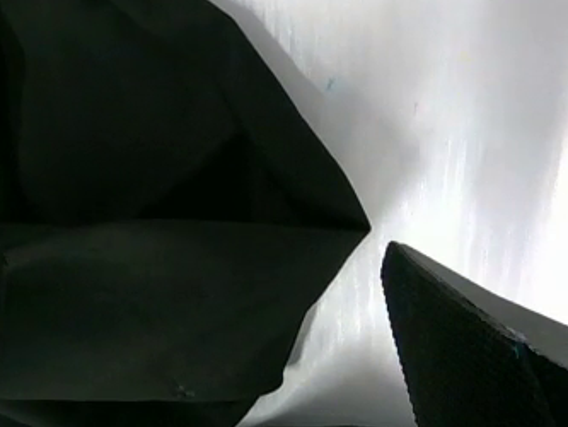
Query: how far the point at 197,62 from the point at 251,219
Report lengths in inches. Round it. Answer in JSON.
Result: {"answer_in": 2}
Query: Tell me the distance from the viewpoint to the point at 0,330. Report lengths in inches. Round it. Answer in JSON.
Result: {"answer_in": 7}
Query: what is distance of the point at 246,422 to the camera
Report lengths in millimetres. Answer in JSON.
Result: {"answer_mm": 235}
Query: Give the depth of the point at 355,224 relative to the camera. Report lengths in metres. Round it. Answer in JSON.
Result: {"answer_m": 0.18}
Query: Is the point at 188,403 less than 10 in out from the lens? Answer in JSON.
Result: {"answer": true}
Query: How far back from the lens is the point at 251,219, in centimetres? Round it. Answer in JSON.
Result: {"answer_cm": 21}
